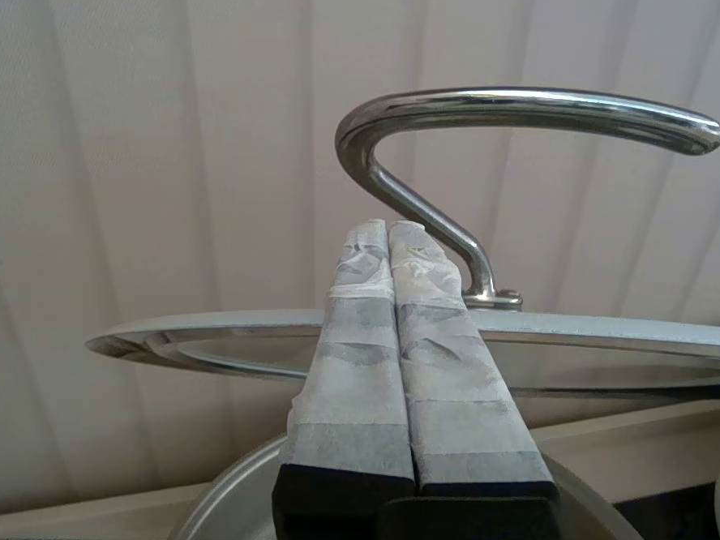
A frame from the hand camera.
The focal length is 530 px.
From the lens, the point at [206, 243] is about 390 millimetres away.
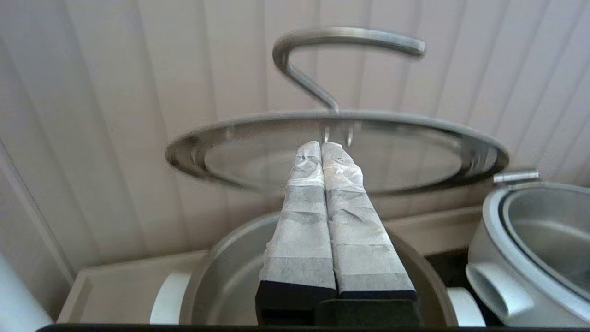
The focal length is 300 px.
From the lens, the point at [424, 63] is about 460 millimetres away.
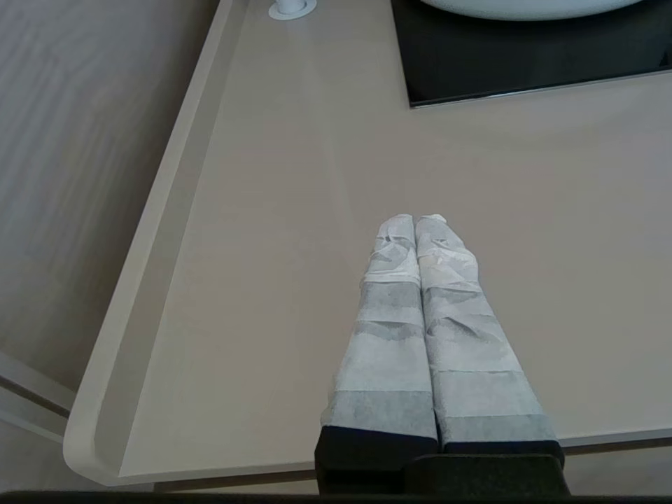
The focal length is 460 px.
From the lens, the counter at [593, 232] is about 282 millimetres away.
